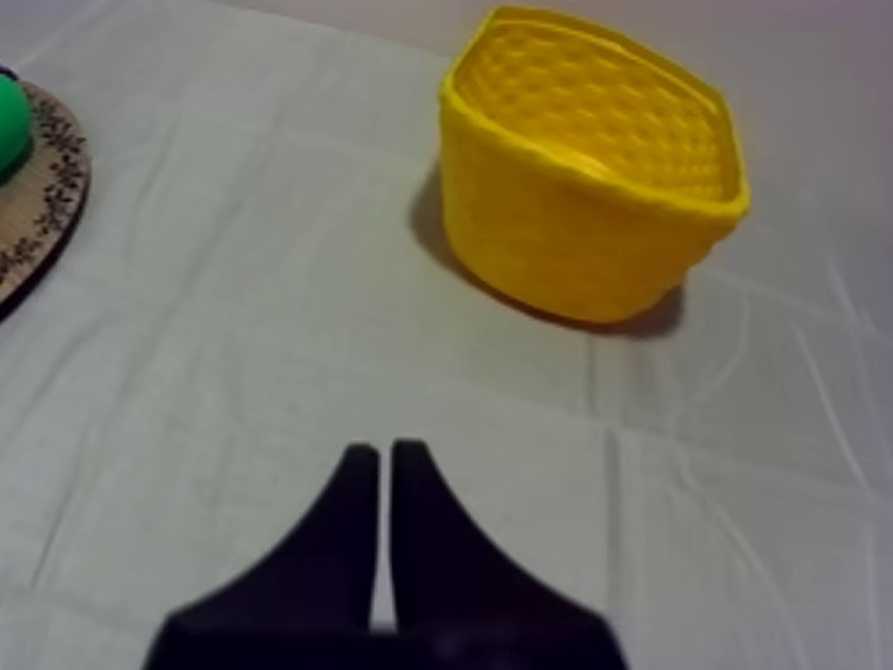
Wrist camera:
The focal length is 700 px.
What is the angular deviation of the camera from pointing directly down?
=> About 45°
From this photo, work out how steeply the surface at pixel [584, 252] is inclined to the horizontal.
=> About 85°
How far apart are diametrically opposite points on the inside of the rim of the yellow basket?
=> About 20.5 cm
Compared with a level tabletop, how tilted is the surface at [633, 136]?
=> About 64°
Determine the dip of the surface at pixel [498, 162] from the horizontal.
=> About 80°
